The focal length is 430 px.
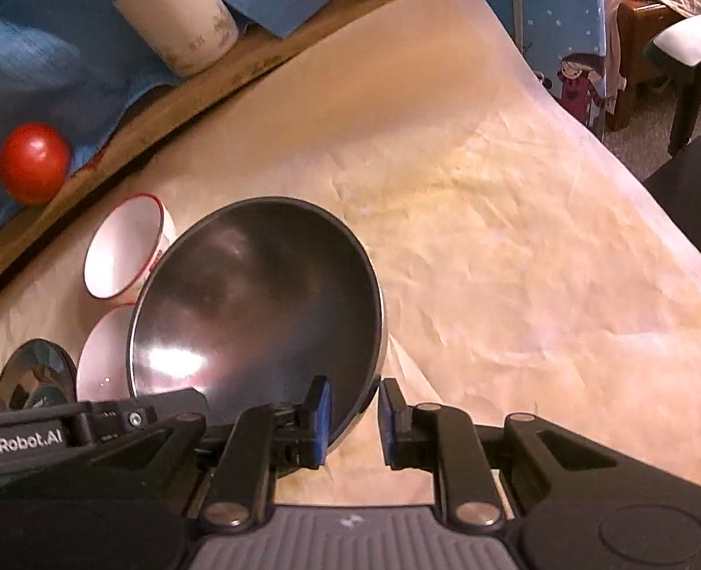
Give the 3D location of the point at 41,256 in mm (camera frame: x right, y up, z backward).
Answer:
(-326, 30, -367)

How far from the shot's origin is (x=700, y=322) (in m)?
0.157

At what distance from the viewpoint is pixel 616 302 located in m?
0.183

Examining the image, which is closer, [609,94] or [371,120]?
[371,120]

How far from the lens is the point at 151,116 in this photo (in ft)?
0.951

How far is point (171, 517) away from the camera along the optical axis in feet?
0.167

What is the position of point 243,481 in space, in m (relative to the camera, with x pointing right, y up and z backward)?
(-0.017, -0.032, -0.063)

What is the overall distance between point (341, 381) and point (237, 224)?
8.2cm

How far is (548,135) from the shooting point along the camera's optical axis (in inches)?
9.27

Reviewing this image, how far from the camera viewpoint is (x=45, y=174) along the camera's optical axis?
27.9 centimetres

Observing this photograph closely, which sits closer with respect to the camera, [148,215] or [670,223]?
[670,223]

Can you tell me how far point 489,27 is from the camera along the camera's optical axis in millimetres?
229

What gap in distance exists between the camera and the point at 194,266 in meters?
0.190

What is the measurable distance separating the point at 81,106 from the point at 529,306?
1.251 ft

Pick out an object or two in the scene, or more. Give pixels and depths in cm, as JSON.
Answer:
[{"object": "wooden ledge", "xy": [231, 69], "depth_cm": 27.5}]

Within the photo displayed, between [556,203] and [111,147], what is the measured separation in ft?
1.059

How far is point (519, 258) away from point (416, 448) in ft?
0.478

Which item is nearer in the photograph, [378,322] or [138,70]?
[378,322]
